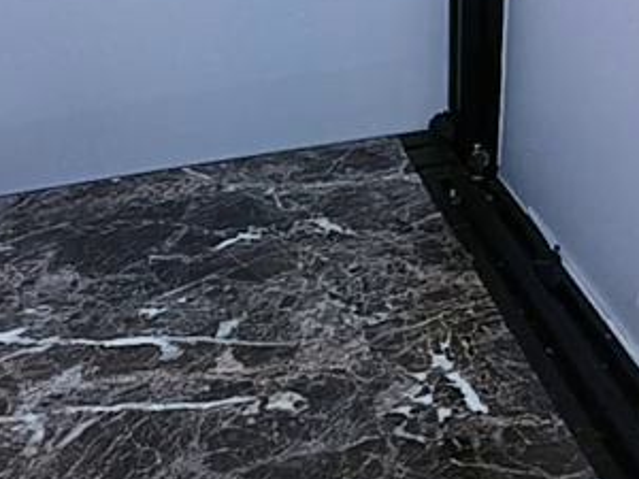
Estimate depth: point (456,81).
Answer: 486 mm
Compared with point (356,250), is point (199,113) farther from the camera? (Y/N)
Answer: Y
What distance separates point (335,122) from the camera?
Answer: 508 mm
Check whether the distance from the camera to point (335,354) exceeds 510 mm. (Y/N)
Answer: N
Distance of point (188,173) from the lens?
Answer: 464 mm
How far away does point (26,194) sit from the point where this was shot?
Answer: 457 mm
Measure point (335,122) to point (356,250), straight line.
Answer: 154 mm
